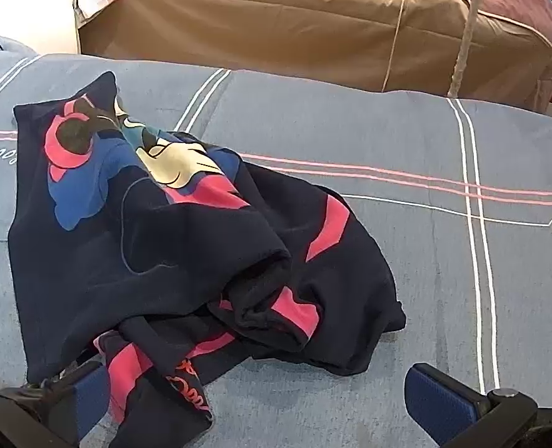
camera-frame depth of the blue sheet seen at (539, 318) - 14 in.
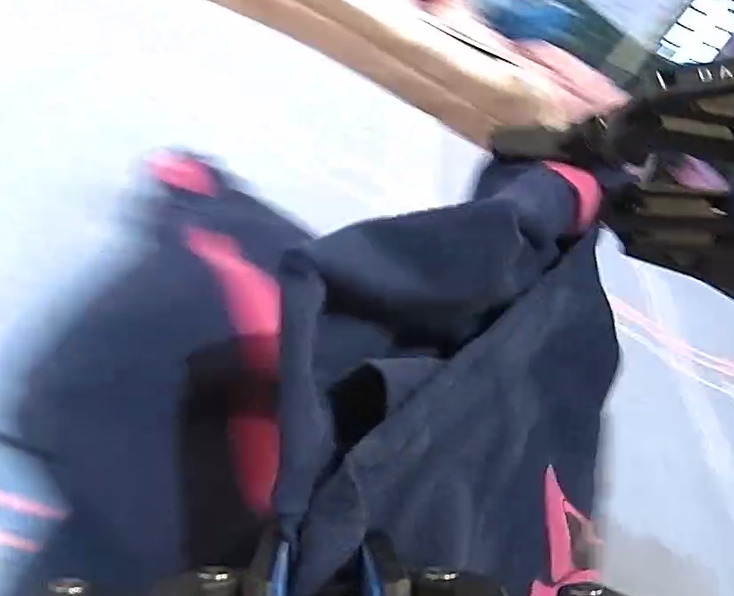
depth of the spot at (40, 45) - 15 in.
